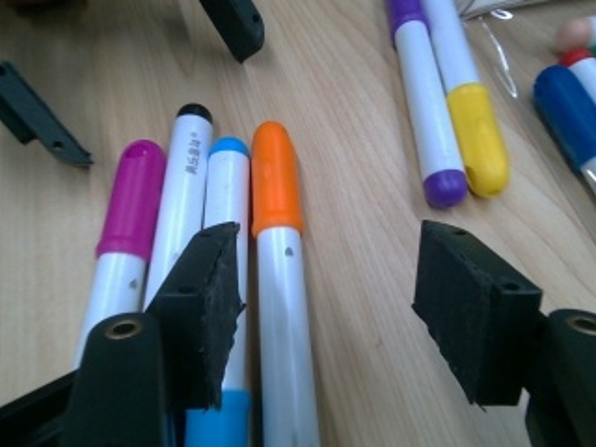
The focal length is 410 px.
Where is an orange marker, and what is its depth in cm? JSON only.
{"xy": [287, 364], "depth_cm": 11.2}
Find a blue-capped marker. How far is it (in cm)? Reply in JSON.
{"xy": [591, 144], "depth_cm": 15.0}
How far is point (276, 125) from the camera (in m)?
0.150
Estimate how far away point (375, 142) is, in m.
0.166
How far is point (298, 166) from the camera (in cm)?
15.9
